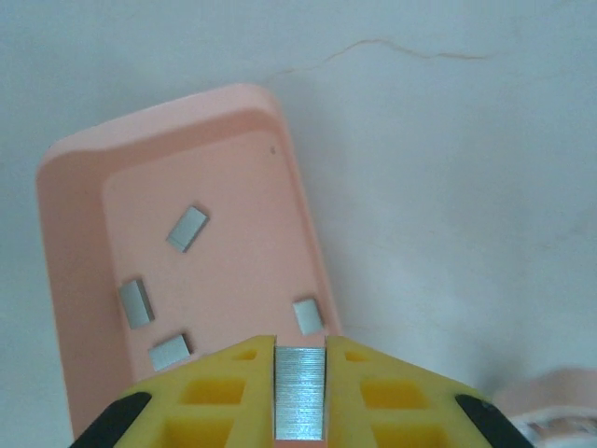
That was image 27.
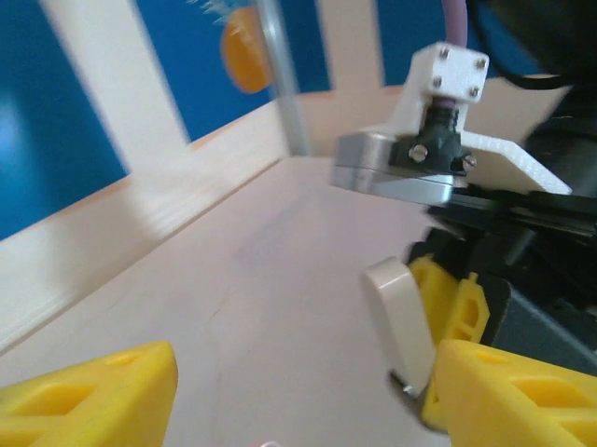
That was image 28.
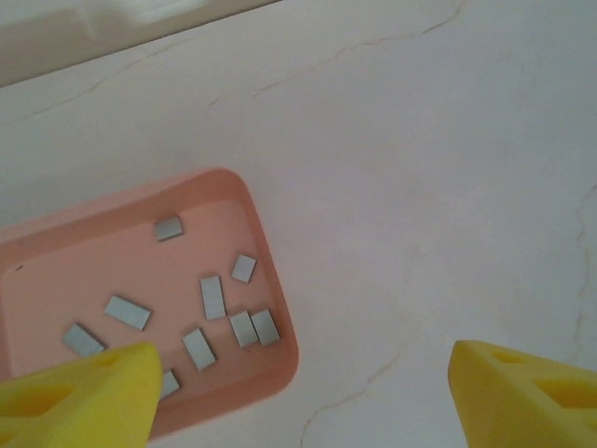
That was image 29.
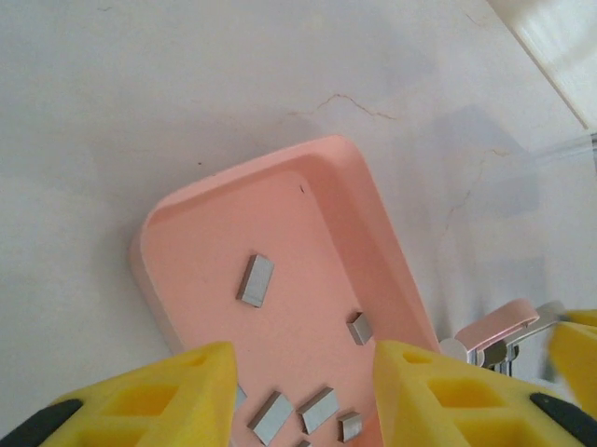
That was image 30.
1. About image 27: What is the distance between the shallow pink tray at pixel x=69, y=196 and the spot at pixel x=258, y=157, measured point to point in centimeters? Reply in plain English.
Measured in 3D, the distance from the shallow pink tray at pixel x=69, y=196 to the spot at pixel x=258, y=157 is 10.4 cm.
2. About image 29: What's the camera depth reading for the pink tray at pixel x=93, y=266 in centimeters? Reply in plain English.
Measured from the camera, the pink tray at pixel x=93, y=266 is 23.6 cm away.
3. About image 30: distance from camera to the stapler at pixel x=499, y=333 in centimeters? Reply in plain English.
The stapler at pixel x=499, y=333 has a depth from the camera of 26.0 cm.
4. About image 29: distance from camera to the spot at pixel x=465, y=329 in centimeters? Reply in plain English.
The spot at pixel x=465, y=329 appears at a camera distance of 23.6 cm.
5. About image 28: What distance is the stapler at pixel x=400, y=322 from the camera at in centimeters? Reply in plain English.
The distance from the camera to the stapler at pixel x=400, y=322 is 14.5 cm.
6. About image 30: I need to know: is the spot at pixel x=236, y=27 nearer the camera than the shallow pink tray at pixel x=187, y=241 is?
No.
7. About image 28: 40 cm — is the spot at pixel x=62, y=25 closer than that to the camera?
No.
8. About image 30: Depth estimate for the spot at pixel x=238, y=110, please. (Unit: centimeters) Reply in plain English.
The camera is separated from the spot at pixel x=238, y=110 by 20.7 cm.
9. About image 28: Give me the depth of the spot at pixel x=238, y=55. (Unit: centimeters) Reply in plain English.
The estimated depth of the spot at pixel x=238, y=55 from the camera is 73.9 cm.
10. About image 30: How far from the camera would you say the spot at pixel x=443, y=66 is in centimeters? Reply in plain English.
The spot at pixel x=443, y=66 has a depth from the camera of 37.8 cm.
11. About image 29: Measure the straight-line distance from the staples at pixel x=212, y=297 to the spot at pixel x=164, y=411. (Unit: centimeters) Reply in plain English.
The segment joining the staples at pixel x=212, y=297 and the spot at pixel x=164, y=411 has a length of 7.2 cm.
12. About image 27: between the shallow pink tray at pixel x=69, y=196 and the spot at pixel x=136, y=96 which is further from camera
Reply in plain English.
Out of the shallow pink tray at pixel x=69, y=196 and the spot at pixel x=136, y=96, the one further from the camera is the spot at pixel x=136, y=96.
